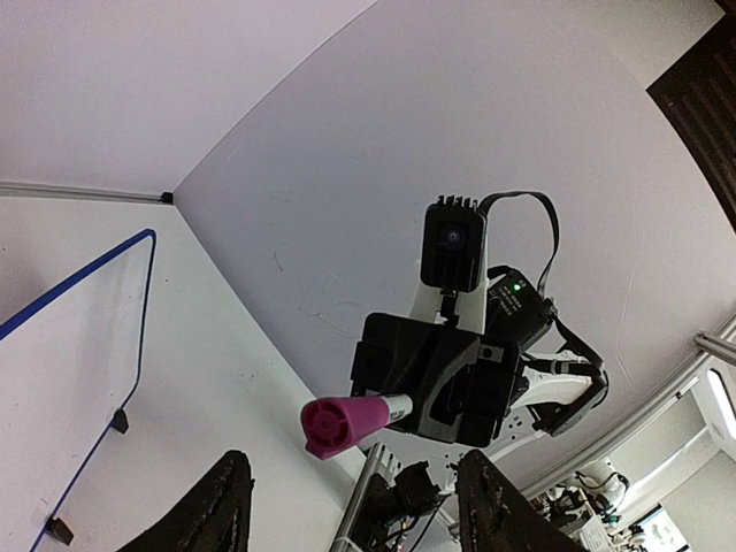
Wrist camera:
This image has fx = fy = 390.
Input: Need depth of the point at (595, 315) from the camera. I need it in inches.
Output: The camera is 26.6 in from the point at (595, 315).
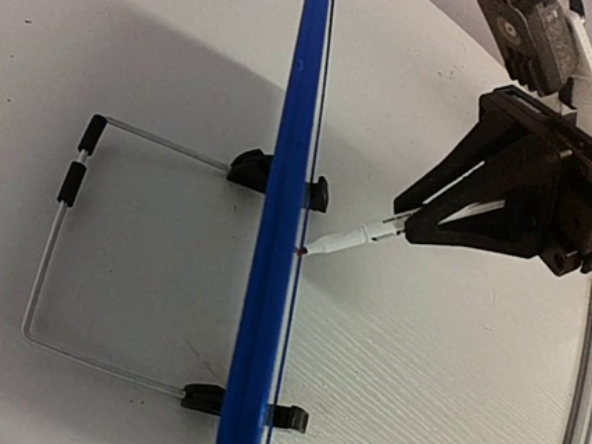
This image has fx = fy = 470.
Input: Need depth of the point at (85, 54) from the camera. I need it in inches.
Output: The camera is 12.8 in from the point at (85, 54).
